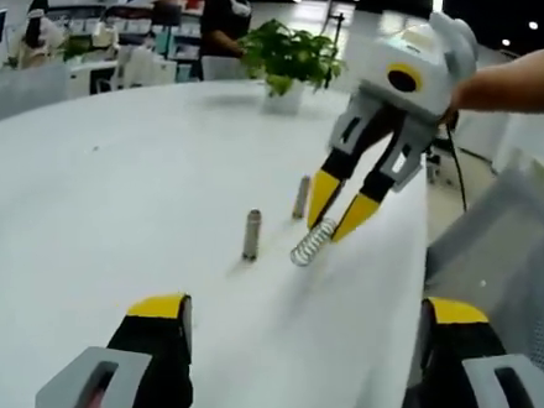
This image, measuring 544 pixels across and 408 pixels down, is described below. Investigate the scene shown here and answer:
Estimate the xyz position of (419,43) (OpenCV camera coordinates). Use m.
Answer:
(0.097, -0.107, 0.131)

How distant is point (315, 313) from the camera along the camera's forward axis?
8.72 inches

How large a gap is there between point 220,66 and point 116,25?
3.827 m

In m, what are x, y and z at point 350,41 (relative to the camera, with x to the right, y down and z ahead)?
(1.377, -3.009, 4.017)

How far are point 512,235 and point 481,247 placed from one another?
0.155ft

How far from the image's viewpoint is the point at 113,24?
3.131m

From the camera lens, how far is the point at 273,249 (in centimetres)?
29.1

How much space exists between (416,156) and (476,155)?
5206 mm

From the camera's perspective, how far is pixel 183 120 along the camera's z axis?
0.656m

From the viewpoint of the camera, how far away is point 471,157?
397.1 cm

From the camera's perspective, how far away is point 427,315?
0.284 ft

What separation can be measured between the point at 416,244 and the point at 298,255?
23.1 centimetres

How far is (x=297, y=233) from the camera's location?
0.322 meters

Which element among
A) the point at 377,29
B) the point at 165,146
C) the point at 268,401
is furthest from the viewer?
the point at 377,29

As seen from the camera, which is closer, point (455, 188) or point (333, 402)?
point (333, 402)

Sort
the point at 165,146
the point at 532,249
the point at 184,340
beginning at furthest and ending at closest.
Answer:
1. the point at 165,146
2. the point at 532,249
3. the point at 184,340

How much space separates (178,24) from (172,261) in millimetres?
3953

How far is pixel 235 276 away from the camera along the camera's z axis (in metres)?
0.249

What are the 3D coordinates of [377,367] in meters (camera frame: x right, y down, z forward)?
(0.080, 0.138, 0.172)

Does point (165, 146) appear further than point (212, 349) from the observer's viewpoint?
Yes

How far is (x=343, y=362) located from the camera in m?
0.178

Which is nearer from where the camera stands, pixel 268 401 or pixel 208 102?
pixel 268 401

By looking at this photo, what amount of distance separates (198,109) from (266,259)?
0.653 metres
